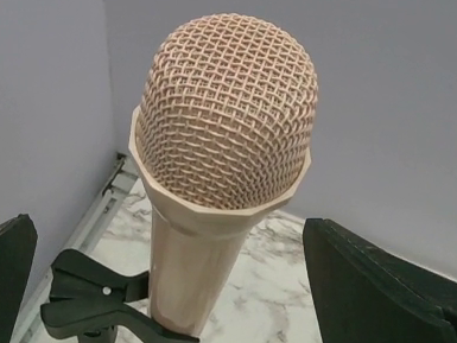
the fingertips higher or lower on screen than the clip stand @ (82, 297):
higher
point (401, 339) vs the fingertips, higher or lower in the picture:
lower
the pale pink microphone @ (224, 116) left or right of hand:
right
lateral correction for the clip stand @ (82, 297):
left
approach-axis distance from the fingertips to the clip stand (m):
0.02
